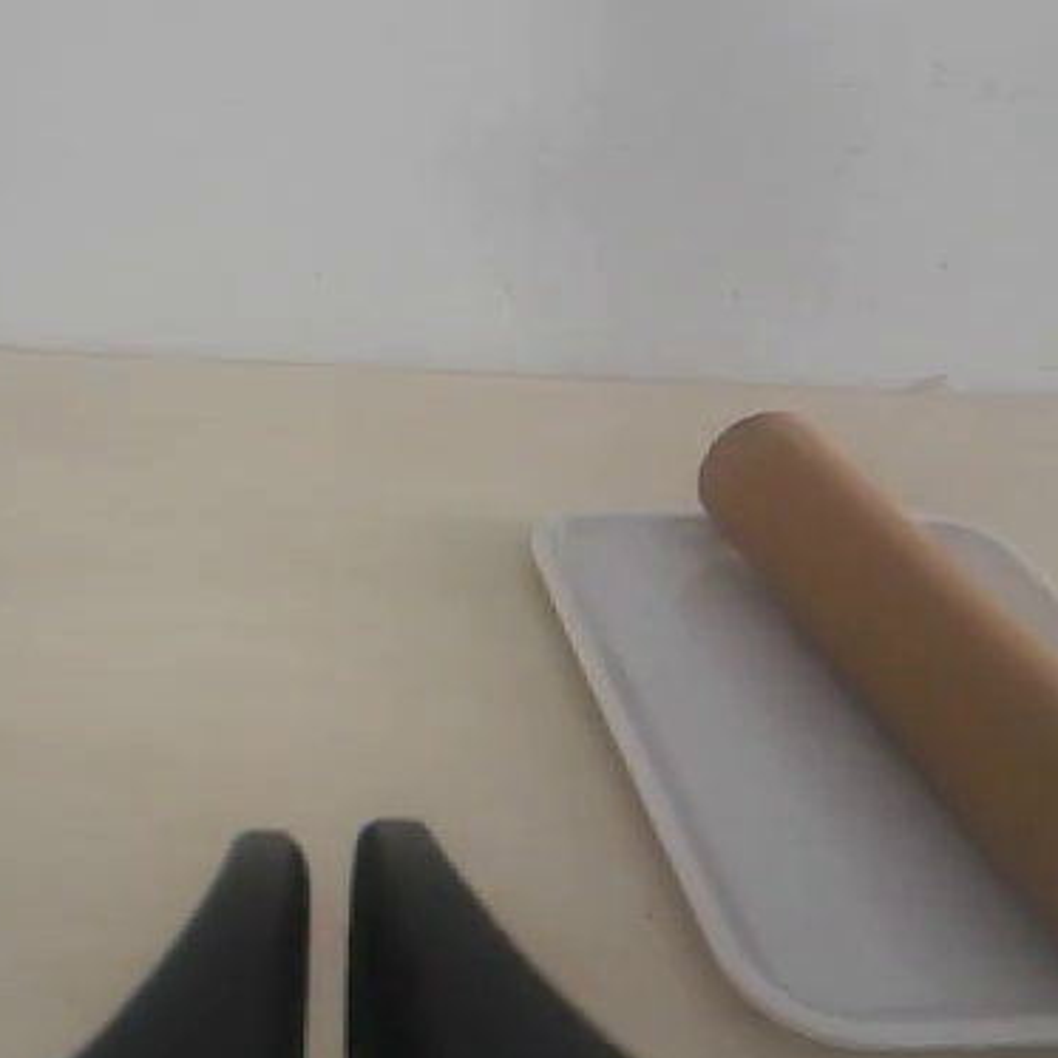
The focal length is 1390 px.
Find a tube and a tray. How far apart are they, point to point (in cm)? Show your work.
Tube: at (960, 687), depth: about 40.4 cm
Tray: at (721, 736), depth: about 43.7 cm
Offset in the image plane: about 6.1 cm
Depth offset = 43.7 - 40.4 = 3.3 cm
Straight-line distance = sqrt(offset in the image plane^2 + depth offset^2) = sqrt(6.1^2 + 3.3^2) = 6.9 cm
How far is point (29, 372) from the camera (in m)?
0.634
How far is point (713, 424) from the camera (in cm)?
64.6
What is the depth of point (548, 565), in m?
0.507
